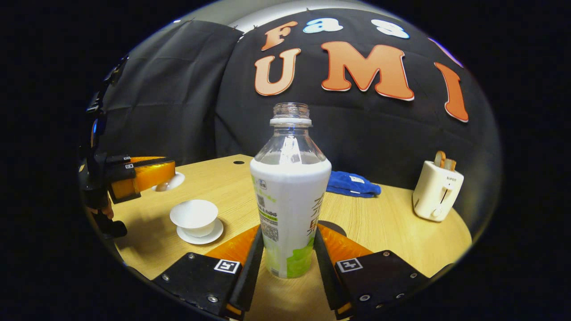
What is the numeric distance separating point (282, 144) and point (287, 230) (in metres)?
0.067

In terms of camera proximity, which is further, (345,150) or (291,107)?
(345,150)

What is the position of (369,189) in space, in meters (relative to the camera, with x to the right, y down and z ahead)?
(0.250, 0.088, 0.372)

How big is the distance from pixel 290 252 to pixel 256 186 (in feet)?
0.238

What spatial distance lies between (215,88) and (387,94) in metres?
0.967

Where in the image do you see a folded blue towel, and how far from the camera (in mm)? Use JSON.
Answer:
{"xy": [352, 185], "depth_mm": 388}

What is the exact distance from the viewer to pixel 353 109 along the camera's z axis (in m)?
0.427

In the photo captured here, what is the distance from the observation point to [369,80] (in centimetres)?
34.9

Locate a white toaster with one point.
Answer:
(437, 191)

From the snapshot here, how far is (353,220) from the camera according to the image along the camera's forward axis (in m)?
0.272

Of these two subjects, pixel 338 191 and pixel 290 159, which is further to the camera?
pixel 338 191

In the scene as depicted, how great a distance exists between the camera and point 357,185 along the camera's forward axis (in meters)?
0.390

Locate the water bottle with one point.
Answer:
(290, 196)

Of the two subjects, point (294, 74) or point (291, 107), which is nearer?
point (291, 107)

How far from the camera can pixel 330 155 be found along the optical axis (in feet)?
1.726

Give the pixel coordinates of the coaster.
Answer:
[331,226]

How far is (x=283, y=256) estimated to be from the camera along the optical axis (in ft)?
0.332

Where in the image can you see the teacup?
(195, 216)

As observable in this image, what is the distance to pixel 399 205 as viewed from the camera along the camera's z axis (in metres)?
0.309

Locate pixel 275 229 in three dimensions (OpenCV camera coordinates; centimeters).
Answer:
(-0.8, 5.4, 9.3)

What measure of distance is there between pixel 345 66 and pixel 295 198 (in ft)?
1.892

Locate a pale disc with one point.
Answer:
(169, 184)

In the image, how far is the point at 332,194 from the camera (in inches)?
15.68
